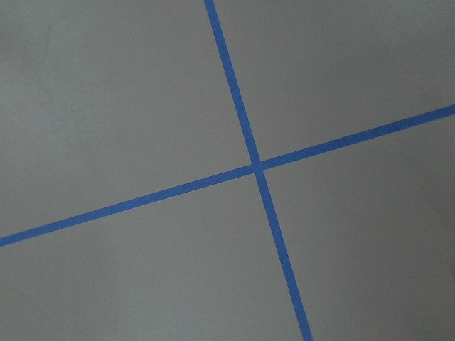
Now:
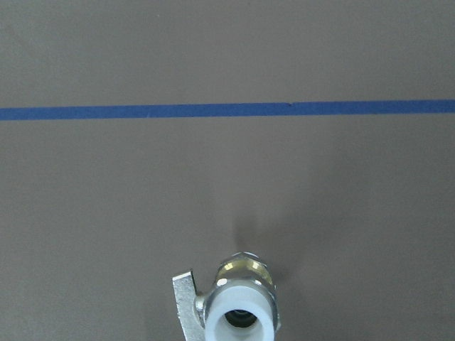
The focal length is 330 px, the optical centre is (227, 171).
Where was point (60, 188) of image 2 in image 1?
[349, 200]
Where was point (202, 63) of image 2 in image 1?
[430, 79]
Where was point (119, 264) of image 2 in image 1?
[412, 244]
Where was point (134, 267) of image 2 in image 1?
[425, 242]
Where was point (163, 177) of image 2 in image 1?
[427, 170]
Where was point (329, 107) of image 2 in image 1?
out of view
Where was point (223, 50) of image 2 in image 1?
[442, 65]
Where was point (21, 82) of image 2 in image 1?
[294, 131]
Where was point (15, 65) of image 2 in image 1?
[285, 121]
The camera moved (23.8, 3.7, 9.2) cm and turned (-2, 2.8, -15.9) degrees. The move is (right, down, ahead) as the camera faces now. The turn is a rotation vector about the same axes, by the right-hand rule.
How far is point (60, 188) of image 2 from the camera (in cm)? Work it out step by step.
Match in image 1: (349, 200)
Lens distortion: small
Corrected for the turn = (349, 200) rotated by (2, -2.8, 15.9) degrees = (320, 218)
Shift in x = 320 − 60 = 260 px
Pixels from centre = 320 − 227 = 93 px
Depth = (focal length × move right − pixels from centre × move ahead) / shift = (330 × 23.8 − 93 × 9.2) / 260 = (7854 − 855.6) / 260 = 6998.4 / 260 = 26.9 cm
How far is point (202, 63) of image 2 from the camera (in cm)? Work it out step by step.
Match in image 1: (430, 79)
Lens distortion: small
Corrected for the turn = (430, 79) rotated by (2, -2.8, 15.9) degrees = (428, 125)
Shift in x = 428 − 202 = 226 px
Pixels from centre = 428 − 227 = 201 px
Depth = (focal length × move right − pixels from centre × move ahead) / shift = (330 × 23.8 − 201 × 9.2) / 226 = (7854 − 1849.2) / 226 = 6004.8 / 226 = 26.6 cm
